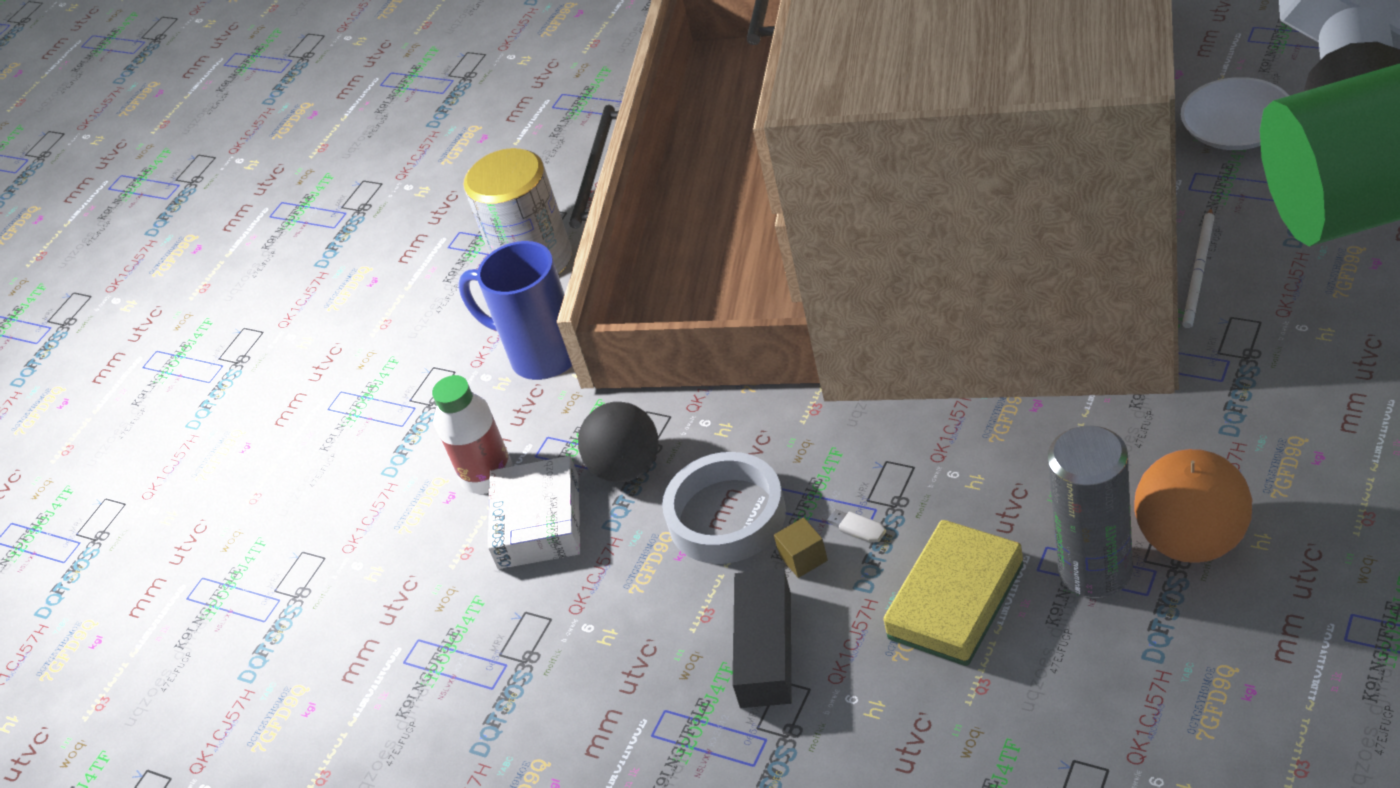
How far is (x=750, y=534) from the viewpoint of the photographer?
53.53 inches

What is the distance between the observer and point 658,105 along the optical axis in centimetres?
171.3

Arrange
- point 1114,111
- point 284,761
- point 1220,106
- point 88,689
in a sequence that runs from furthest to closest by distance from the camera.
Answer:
point 1220,106 → point 88,689 → point 284,761 → point 1114,111

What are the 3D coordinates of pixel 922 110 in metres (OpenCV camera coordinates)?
(0.156, -0.198, 1.249)

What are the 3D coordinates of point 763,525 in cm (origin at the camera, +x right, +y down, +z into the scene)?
(4.8, 10.0, 136.4)

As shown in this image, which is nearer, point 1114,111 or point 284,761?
point 1114,111

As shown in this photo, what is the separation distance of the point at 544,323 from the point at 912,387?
1.040 ft

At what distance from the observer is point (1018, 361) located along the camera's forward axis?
4.607 feet

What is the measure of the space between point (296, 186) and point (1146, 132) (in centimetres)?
94.2

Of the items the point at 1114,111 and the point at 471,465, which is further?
the point at 471,465

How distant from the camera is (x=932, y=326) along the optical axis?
4.562 ft

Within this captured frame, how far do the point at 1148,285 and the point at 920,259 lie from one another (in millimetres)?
169

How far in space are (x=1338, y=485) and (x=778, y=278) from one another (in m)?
0.506

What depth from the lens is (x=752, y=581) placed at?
1321mm

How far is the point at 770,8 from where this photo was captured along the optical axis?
1.803m

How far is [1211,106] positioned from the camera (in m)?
1.620

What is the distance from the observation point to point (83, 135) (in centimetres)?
197.7
